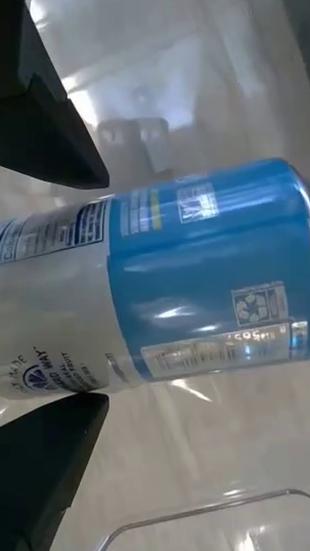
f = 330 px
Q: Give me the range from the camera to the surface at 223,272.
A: 79 mm
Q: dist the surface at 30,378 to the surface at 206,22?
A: 155 mm
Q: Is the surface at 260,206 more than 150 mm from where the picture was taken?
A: nope
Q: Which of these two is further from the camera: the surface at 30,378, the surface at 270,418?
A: the surface at 270,418
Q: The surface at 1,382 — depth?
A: 96 mm
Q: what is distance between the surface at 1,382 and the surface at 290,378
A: 123 mm
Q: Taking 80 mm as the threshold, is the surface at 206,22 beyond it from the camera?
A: yep
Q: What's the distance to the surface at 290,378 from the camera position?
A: 155 mm
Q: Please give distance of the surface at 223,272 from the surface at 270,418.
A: 111 mm
